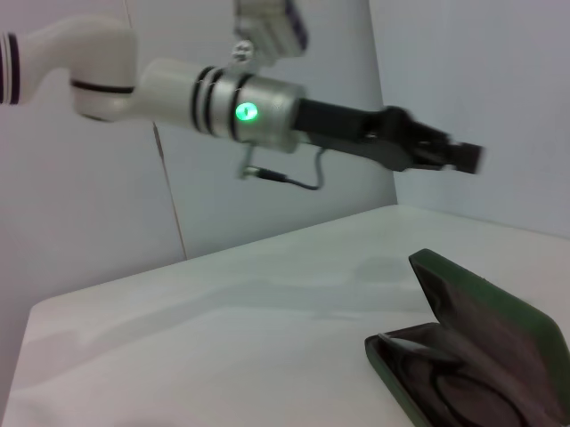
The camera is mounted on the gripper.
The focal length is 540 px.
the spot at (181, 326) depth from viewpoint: 22.7 inches
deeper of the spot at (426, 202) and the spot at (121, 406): the spot at (426, 202)
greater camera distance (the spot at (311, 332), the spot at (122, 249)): the spot at (122, 249)
